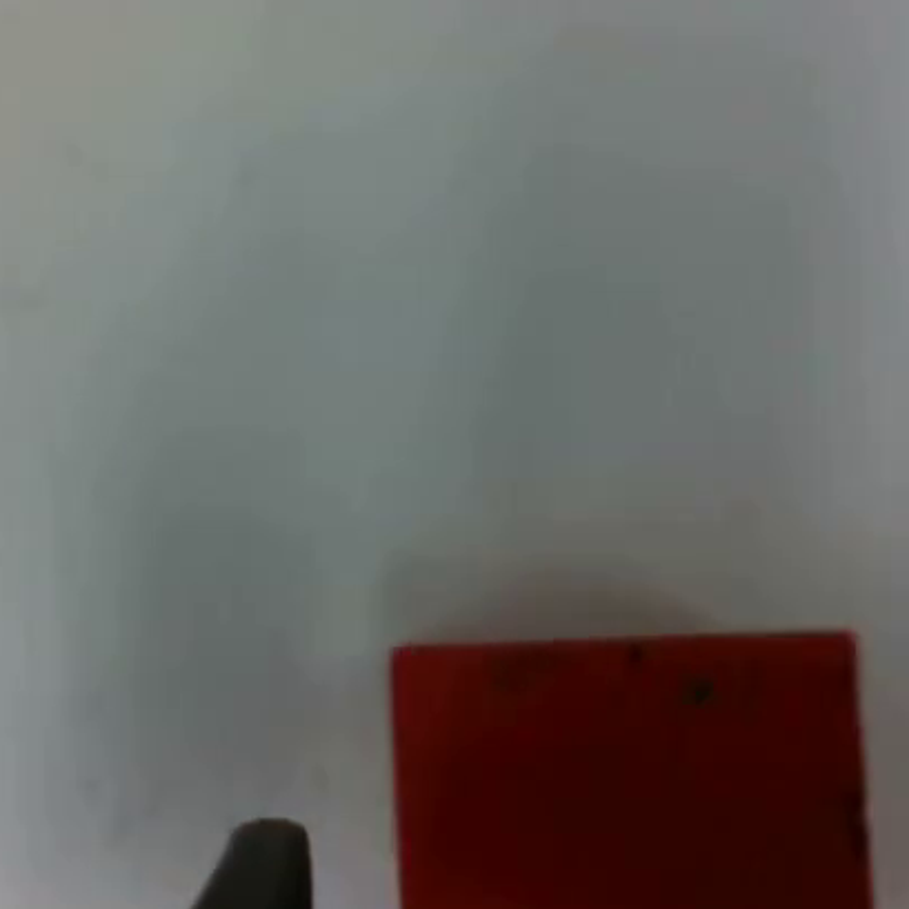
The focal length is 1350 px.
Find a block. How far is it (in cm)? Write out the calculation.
Position in the image: (630, 834)
Opposite edges: (399, 854), (867, 837)
Span in pixels = √((867 − 399)² + (854 − 837)²) = 468 px
Real span ≈ 5.0 cm
Depth = focal length × real span ÷ span in pixels = 1350 × 5.0 ÷ 468 = 14.4 cm
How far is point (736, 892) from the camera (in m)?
0.144
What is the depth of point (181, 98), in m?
0.201
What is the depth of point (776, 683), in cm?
14.6
